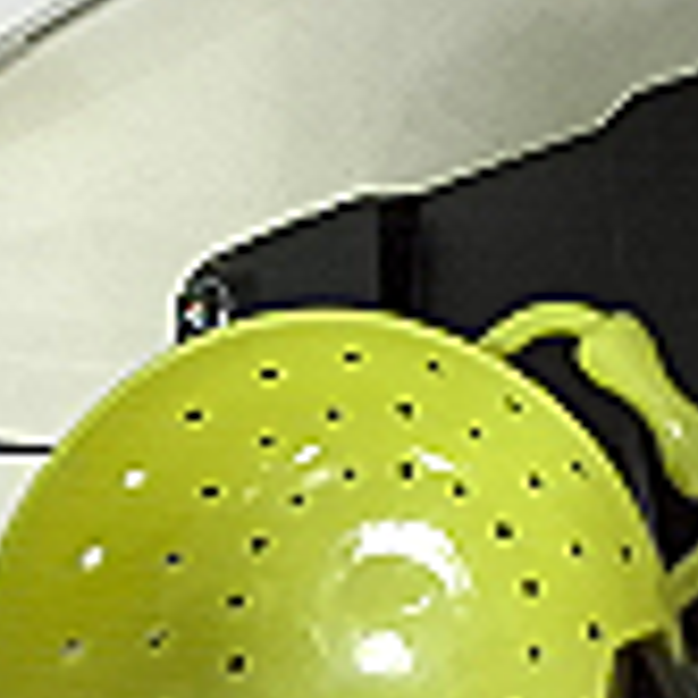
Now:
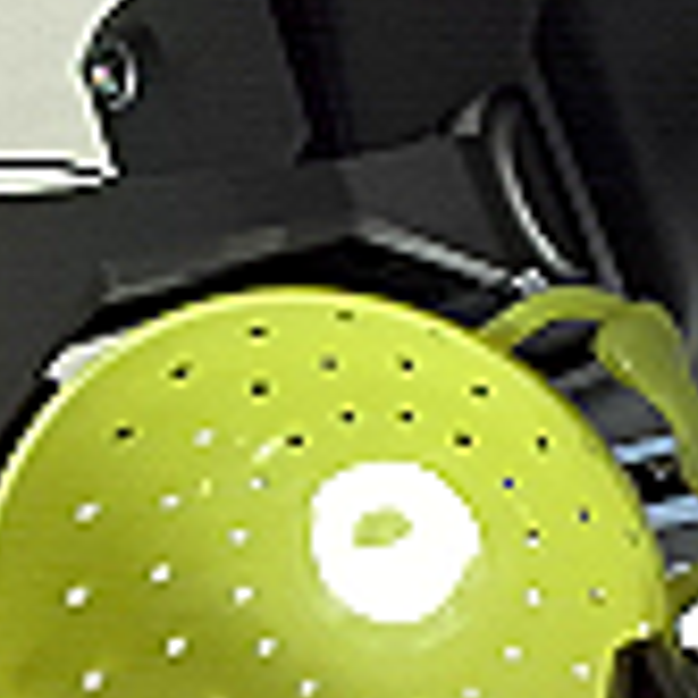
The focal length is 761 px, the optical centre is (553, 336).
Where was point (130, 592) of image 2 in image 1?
moved
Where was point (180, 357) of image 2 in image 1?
moved
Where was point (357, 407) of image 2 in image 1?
moved
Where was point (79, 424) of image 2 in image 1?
moved
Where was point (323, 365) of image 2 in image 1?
moved
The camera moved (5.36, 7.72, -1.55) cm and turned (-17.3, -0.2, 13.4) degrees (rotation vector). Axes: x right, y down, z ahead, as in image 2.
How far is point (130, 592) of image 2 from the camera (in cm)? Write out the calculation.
Match in image 1: it moved, so can't triangulate
Depth by eye ≈ 15.2 cm
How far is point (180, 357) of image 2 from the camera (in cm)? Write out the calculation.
Match in image 1: it moved, so can't triangulate
Depth by eye ≈ 14.3 cm
